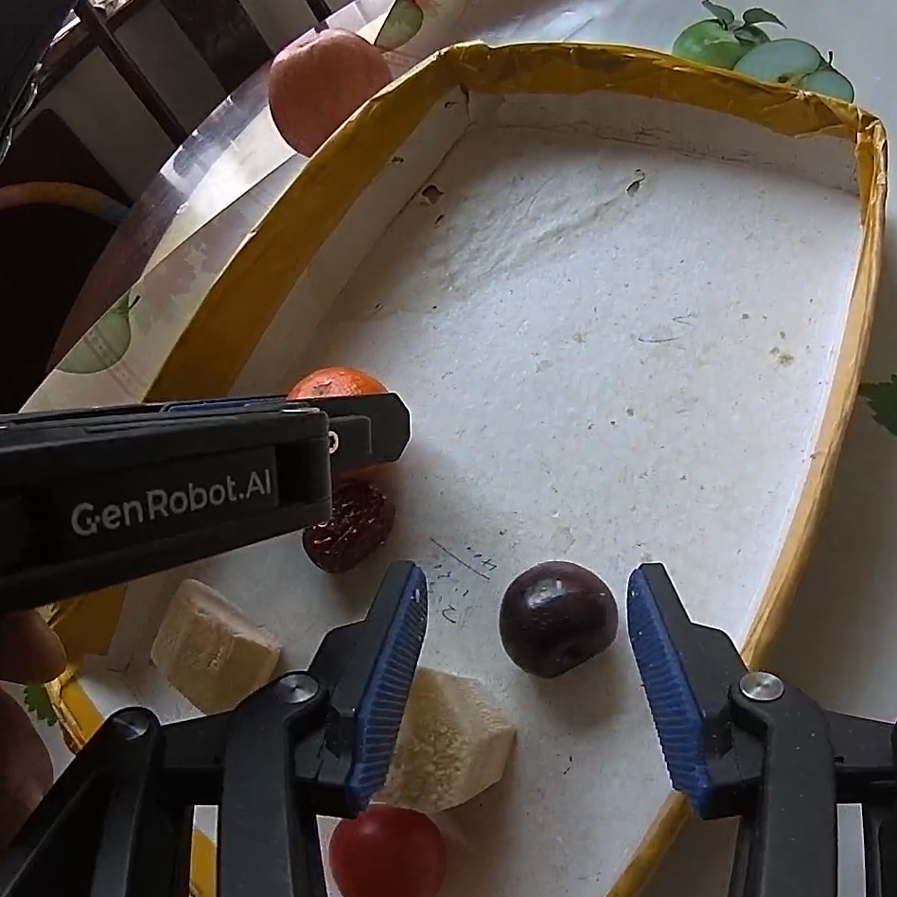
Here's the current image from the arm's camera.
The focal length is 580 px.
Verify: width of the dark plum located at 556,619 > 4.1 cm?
No
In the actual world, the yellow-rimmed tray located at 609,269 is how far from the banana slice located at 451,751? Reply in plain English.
15.6 cm
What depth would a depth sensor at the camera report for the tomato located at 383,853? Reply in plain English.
The tomato located at 383,853 sits about 10.4 cm away.
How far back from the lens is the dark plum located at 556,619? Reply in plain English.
12.6 cm, roughly.
